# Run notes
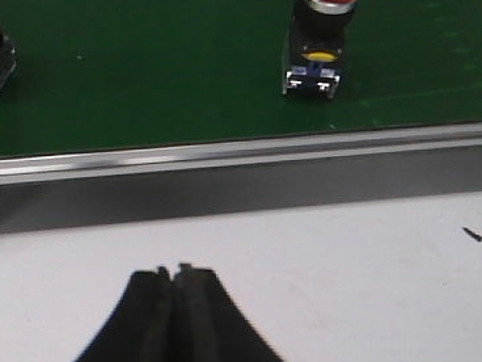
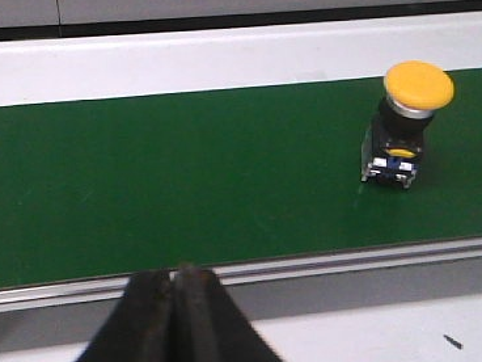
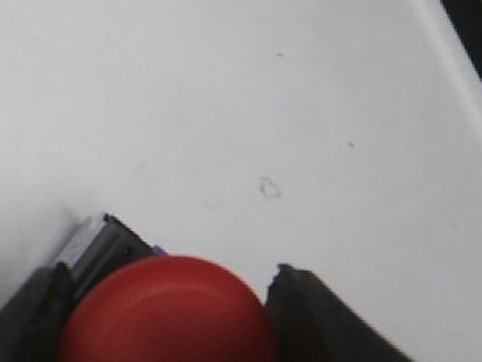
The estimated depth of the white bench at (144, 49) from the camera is 19.5 cm.
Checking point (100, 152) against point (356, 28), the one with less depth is point (100, 152).
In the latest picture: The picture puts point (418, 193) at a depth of 26.0 cm.
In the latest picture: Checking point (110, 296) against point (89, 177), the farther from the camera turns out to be point (89, 177).
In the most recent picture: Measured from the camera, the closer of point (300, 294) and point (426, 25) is point (300, 294).
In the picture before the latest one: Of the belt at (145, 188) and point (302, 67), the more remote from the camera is point (302, 67).
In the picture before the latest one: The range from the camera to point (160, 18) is 60.9 cm.
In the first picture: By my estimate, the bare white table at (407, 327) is 37.0 cm from the camera.
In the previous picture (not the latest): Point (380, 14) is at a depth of 66.6 cm.
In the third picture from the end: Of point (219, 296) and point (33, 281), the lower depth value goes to point (219, 296).
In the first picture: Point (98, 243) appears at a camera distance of 37.6 cm.
